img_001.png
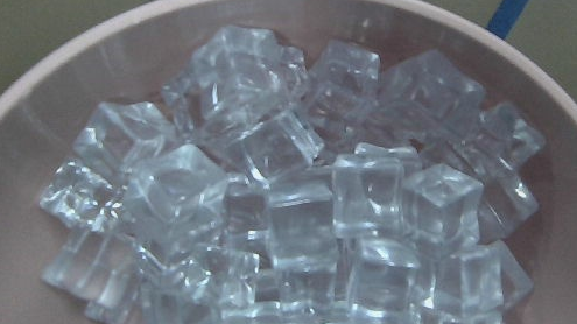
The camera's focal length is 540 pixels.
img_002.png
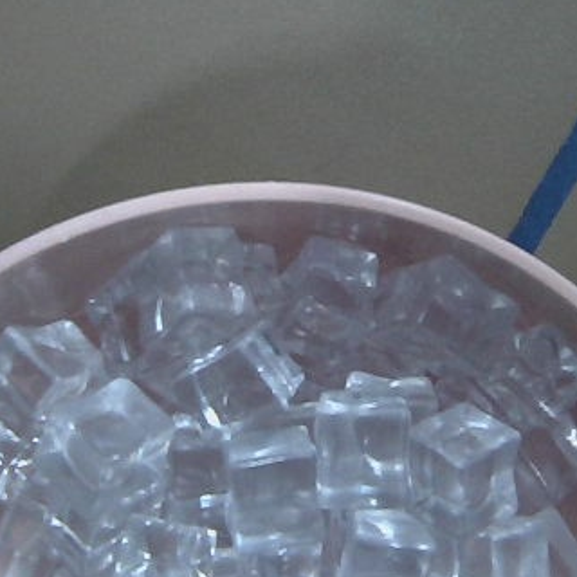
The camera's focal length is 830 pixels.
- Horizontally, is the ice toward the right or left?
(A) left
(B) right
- B
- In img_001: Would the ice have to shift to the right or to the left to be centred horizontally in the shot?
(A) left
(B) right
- A
